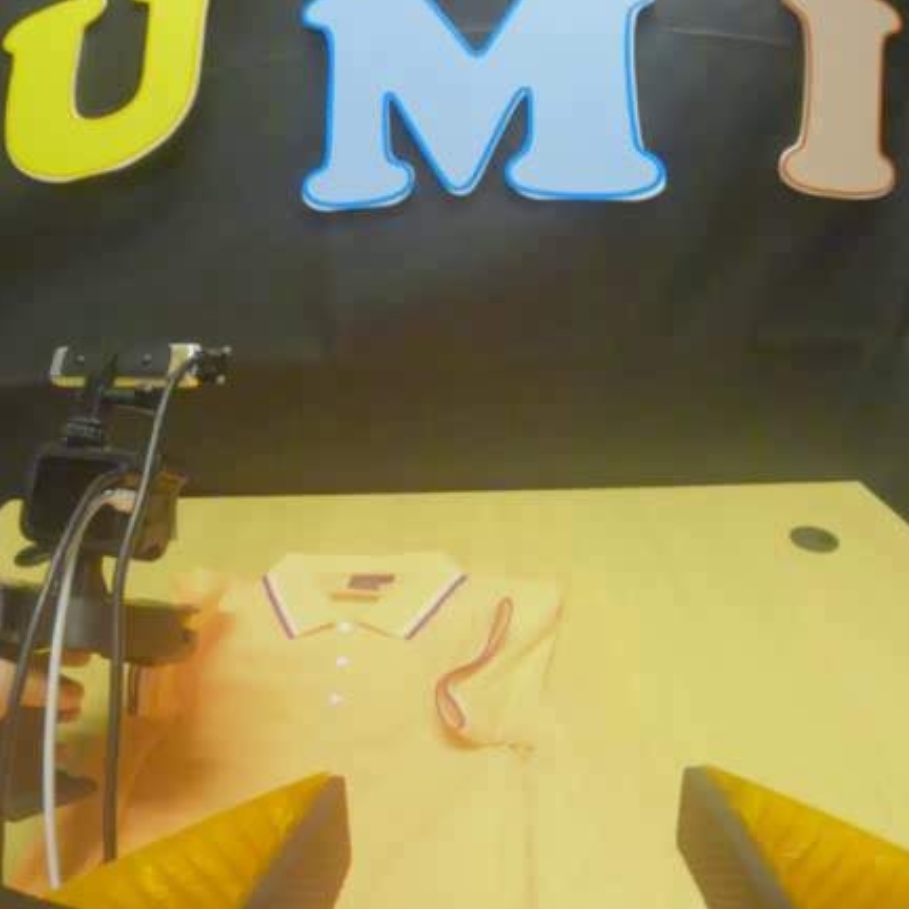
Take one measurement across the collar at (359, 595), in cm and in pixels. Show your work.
Physical span: about 15.7 cm
Opposite edges: (270, 597), (451, 594)
Span in pixels = sqrt((451 - 270)^2 + (597 - 594)^2) = 181 px
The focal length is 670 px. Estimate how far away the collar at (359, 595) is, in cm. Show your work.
Depth = focal length * physical span / span in pixels = 670 * 15.7 / 181 = 58.1 cm
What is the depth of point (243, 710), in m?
0.428
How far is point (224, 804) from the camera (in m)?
0.348
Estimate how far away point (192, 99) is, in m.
0.506
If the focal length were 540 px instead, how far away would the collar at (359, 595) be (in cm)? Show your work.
Depth = focal length * physical span / span in pixels = 540 * 15.7 / 181 = 46.8 cm
